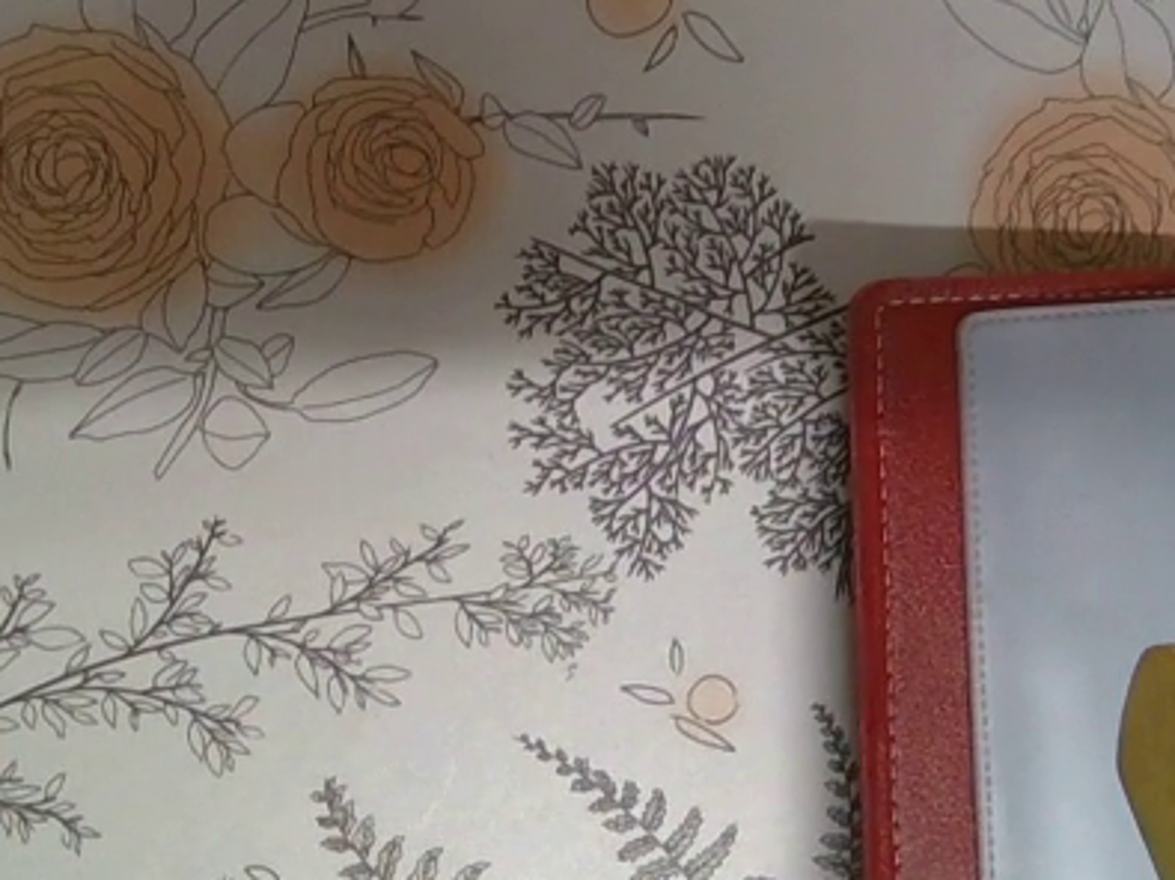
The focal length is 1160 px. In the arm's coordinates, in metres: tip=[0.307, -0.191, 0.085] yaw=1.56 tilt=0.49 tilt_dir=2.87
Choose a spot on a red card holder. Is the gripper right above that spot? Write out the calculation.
Red card holder: pixel (908, 390)
Spot straight below the gripper: (481, 533)
Offset right in the picture ≈ 0.060 m
Offset up in the picture ≈ 0.020 m
Picture right, in the arm's axes = (cos(yaw), sin(yaw)) = (cos(1.56), sin(1.56)) = (0.011, 1.000)
Picture up, in the arm's axes = (-sin(yaw), cos(yaw)) = (-1.000, 0.011)
Move = offset right × picture right + offset up × picture up = 0.060 × (0.011, 1.000) + 0.020 × (-1.000, 0.011) = (-0.019, 0.060) m
New position = tip + move = (0.307, -0.191) + (-0.019, 0.060) = (0.288, -0.131) m
Distance to move = √((-0.019)² + 0.060²) = 0.063 m
Lined up (within 0.02 m)? 0.063 ≥ 0.02, so no
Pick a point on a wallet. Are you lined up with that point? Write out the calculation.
Wallet: pixel (1111, 465)
Spot straight below the gripper: (481, 533)
Offset right in the picture ≈ 0.090 m
Offset up in the picture ≈ 0.008 m
Picture right, in the arm's axes = (cos(yaw), sin(yaw)) = (cos(1.56), sin(1.56)) = (0.011, 1.000)
Picture up, in the arm's axes = (-sin(yaw), cos(yaw)) = (-1.000, 0.011)
Move = offset right × picture right + offset up × picture up = 0.090 × (0.011, 1.000) + 0.008 × (-1.000, 0.011) = (-0.007, 0.090) m
New position = tip + move = (0.307, -0.191) + (-0.007, 0.090) = (0.300, -0.101) m
Distance to move = √((-0.007)² + 0.090²) = 0.090 m
Lined up (within 0.02 m)? 0.090 ≥ 0.02, so no
